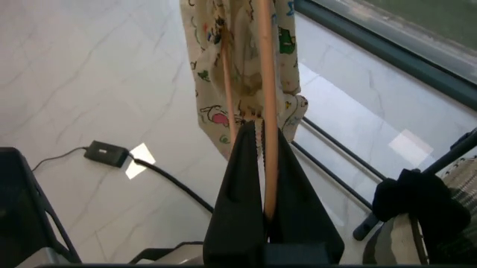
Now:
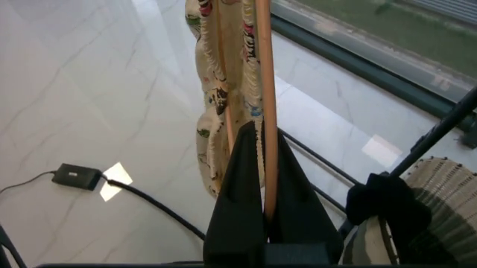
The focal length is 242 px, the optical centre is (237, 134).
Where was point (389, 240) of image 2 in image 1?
[420, 240]
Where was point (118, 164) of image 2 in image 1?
[143, 144]
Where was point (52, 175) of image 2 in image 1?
[84, 151]
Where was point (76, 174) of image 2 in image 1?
[105, 151]
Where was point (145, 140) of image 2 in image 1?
[171, 122]
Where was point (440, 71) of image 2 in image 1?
out of view
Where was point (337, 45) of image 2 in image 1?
[373, 32]
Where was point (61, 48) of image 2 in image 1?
[93, 29]
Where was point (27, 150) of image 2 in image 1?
[62, 126]
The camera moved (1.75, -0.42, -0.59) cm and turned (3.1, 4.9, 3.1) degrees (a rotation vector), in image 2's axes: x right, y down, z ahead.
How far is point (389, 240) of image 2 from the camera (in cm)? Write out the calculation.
Same point in image 1: (420, 240)
Lens distortion: small
Corrected for the turn = (420, 240) rotated by (-3.1, -4.9, -3.1) degrees = (399, 240)
Parallax in x = 399 − 389 = 10 px
Pixels from centre = 399 − 237 = 162 px
Depth = (focal length × move right − pixels from centre × move ahead) ÷ parallax = (242 × 1.75 − 162 × (-0.59)) ÷ 10 = (423.5 − (-95.58)) ÷ 10 = 519.08 ÷ 10 = 51.9 cm
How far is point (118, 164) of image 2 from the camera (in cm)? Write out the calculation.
Same point in image 1: (143, 144)
Lens distortion: small
Corrected for the turn = (143, 144) rotated by (-3.1, -4.9, -3.1) degrees = (119, 164)
Parallax in x = 119 − 118 = 1 px, too small to triangulate
Estimated depth ≈ 119.0 cm
